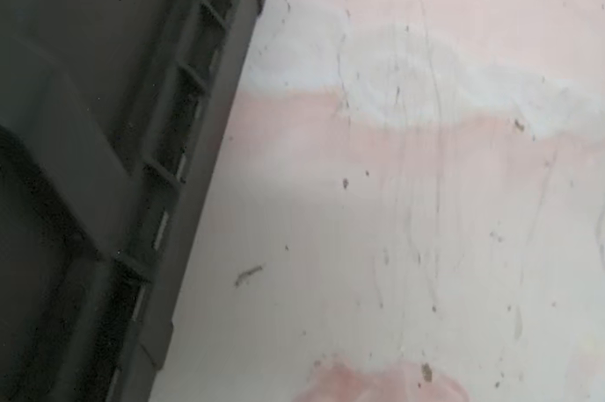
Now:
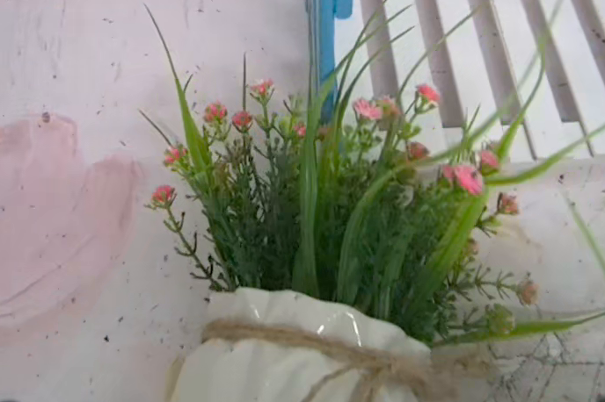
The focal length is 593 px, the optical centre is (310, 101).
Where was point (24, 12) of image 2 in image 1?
[389, 199]
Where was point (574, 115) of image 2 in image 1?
out of view
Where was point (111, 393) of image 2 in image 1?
out of view
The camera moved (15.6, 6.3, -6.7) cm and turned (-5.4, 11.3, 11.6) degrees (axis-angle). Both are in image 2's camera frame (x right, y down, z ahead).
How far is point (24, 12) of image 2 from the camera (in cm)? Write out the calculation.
In image 1: (389, 199)
Lens distortion: small
Corrected for the turn = (389, 199) rotated by (5.4, -11.3, -11.6) degrees = (284, 136)
Shift in x = 284 − 24 = 260 px
Pixels from centre = 284 − 310 = -26 px
Depth = (focal length × move right − pixels from centre × move ahead) ÷ shift = (593 × 15.6 − (-26) × (-6.7)) ÷ 260 = (9250.8 − 174.2) ÷ 260 = 9076.6 ÷ 260 = 34.9 cm
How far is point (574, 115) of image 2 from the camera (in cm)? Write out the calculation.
In image 1: out of view, so can't triangulate
Estimated depth ≈ 31.0 cm
